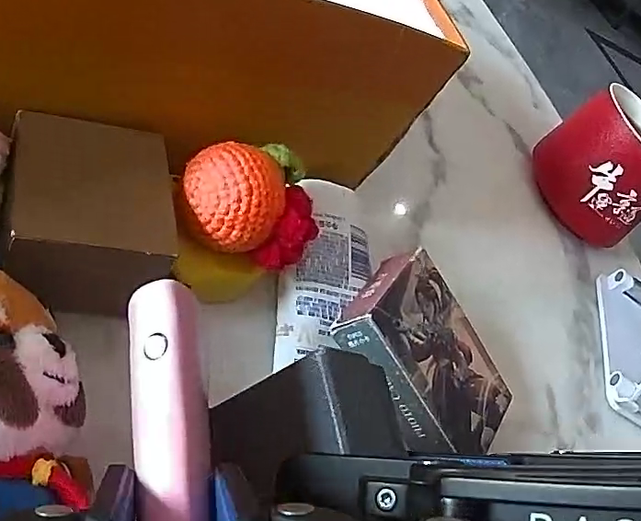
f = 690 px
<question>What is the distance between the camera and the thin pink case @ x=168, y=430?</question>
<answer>Roughly 136 mm.</answer>
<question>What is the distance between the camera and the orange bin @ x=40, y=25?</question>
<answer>Roughly 201 mm.</answer>
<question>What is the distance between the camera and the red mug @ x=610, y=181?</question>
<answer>Roughly 436 mm.</answer>
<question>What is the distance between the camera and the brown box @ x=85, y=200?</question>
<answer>Roughly 221 mm.</answer>
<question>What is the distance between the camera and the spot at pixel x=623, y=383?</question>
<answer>Roughly 390 mm.</answer>
